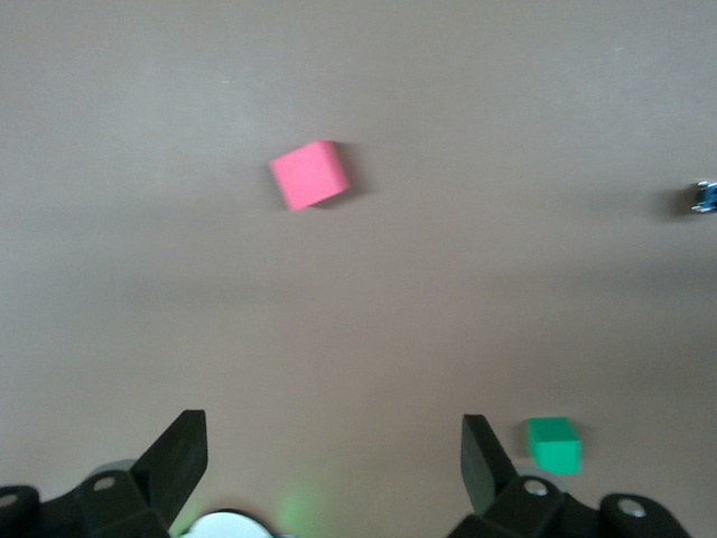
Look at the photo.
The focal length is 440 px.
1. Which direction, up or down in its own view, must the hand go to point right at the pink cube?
up
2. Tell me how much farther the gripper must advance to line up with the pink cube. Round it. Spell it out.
thirty-two centimetres
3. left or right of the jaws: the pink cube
left
